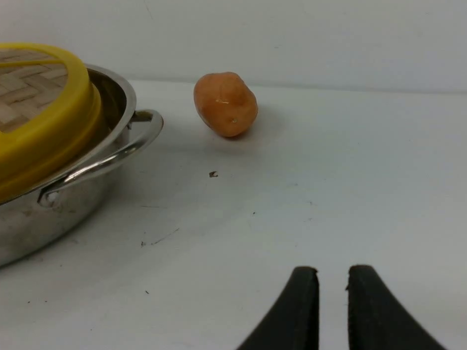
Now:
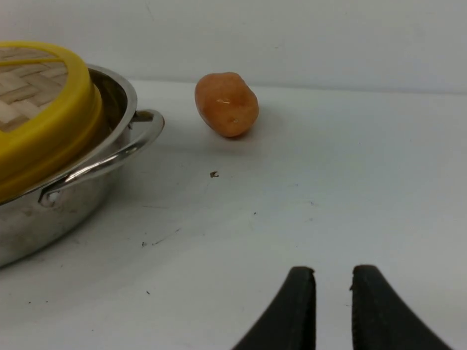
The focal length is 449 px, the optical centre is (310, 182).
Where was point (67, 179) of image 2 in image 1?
[66, 179]
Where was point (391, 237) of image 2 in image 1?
[390, 236]
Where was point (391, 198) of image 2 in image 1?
[390, 198]
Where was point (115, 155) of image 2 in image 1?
[114, 155]
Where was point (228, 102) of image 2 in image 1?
[226, 101]
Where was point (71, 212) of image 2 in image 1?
[70, 212]
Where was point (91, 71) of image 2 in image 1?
[90, 71]
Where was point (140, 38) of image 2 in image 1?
[139, 39]
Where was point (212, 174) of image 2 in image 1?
[211, 174]
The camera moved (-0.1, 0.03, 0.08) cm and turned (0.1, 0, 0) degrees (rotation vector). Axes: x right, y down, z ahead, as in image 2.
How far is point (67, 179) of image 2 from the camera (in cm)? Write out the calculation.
In image 1: (66, 179)
Lens distortion: small
With the camera's turn undone = (66, 179) rotated by (-0.1, 0, 0) degrees = (66, 180)
Disparity in x = 66 - 67 = -1 px, too small to triangulate
Estimated depth ≈ 27.3 cm
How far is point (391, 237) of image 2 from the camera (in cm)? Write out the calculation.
In image 1: (390, 236)
Lens distortion: small
With the camera's turn undone = (390, 236) rotated by (-0.1, 0, 0) degrees = (390, 237)
Disparity in x = 390 - 391 = -1 px, too small to triangulate
Estimated depth ≈ 33.4 cm
